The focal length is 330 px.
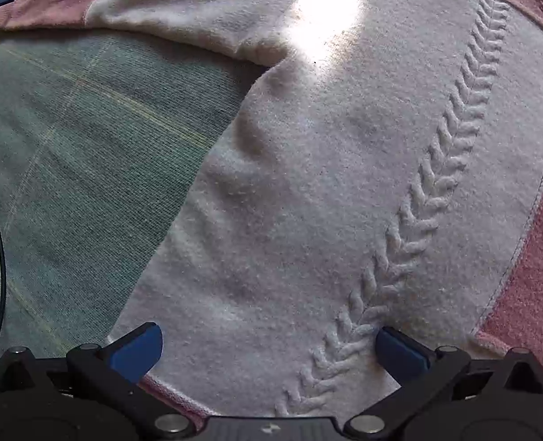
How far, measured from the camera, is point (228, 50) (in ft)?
0.541

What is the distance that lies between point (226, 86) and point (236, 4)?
0.059 m

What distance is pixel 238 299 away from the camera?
0.147 m

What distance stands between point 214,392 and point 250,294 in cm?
5.3

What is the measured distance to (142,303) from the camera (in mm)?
154

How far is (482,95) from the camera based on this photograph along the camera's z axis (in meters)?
0.138

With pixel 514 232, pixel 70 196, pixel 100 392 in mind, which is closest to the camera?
pixel 100 392

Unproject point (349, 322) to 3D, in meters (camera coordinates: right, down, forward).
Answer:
(0.034, 0.044, 0.137)

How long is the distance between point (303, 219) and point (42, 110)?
0.207 m

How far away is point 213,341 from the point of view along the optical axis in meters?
0.147

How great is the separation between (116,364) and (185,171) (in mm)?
102

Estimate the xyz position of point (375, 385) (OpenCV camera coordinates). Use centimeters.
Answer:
(4.8, 7.4, 13.2)

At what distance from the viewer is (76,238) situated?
0.174m

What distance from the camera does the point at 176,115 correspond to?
0.559ft

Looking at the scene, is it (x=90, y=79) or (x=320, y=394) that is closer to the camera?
(x=320, y=394)

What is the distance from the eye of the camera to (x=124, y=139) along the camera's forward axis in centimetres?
17.5

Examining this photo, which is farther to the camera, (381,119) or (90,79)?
(90,79)

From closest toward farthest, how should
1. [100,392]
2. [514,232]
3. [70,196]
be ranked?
[100,392] < [514,232] < [70,196]

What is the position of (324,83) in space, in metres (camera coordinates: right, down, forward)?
(0.025, -0.066, 0.149)

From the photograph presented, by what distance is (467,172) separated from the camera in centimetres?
13.4

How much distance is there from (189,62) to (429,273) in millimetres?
168

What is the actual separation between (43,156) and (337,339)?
21.6cm
